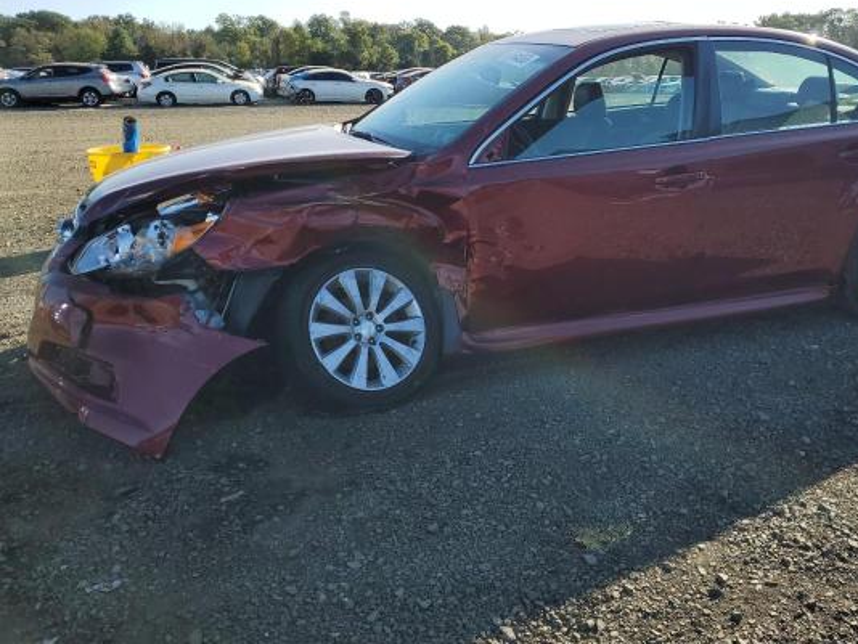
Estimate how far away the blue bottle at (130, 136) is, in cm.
651.6
